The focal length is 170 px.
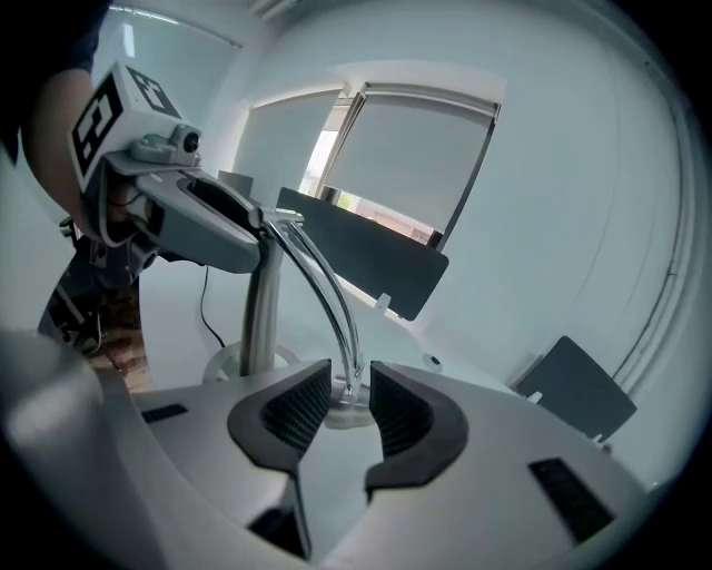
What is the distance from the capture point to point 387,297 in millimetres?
550

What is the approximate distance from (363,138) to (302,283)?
829 mm

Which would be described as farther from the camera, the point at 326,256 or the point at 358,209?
the point at 358,209

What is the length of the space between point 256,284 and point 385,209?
0.866m

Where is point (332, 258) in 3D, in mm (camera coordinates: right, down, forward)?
(-89, -88, 642)

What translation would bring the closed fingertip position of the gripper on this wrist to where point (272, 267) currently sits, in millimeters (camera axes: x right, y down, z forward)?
(-59, -64, 18)

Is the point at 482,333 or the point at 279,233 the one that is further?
the point at 482,333

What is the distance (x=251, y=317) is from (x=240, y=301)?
297 mm

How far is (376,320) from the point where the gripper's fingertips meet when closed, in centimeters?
43.3

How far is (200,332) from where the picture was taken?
0.787 ft

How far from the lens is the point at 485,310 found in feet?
1.578

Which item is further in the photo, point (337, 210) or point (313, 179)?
point (313, 179)

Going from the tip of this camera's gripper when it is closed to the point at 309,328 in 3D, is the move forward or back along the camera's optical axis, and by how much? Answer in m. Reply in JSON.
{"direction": "forward", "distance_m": 0.273}

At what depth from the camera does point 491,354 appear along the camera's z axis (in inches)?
19.15

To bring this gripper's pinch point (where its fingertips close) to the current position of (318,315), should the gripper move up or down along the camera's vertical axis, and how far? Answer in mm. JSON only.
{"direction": "down", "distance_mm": 38}

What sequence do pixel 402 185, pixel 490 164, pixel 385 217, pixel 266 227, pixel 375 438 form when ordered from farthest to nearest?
1. pixel 385 217
2. pixel 402 185
3. pixel 490 164
4. pixel 375 438
5. pixel 266 227

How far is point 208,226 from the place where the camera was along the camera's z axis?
0.078 meters

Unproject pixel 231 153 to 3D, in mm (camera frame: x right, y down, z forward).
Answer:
(-1309, -1367, 1285)

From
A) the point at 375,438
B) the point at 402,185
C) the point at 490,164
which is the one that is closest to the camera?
the point at 375,438

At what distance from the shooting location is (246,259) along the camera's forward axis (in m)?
0.105

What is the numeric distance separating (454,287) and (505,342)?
0.283 metres

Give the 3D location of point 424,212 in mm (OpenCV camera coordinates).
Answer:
(317, -318, 706)

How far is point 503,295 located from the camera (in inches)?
17.58

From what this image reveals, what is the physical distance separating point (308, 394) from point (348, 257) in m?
0.540

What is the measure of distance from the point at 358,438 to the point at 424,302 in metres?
0.398

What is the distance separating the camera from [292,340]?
12.88 inches

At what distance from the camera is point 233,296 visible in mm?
361
